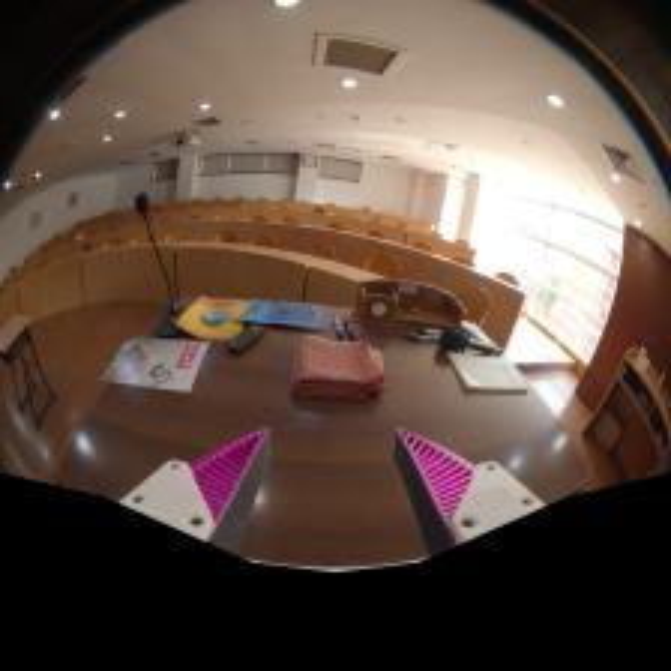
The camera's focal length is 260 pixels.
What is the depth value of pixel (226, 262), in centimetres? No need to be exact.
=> 246 centimetres.
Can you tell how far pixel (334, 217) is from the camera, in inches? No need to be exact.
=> 161 inches.
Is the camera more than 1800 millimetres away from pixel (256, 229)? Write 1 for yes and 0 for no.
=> 1
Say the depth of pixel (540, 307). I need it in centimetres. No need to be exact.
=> 384 centimetres.
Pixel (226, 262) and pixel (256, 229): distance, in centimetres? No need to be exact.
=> 125 centimetres.
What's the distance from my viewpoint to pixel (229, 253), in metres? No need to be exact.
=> 2.42 metres.
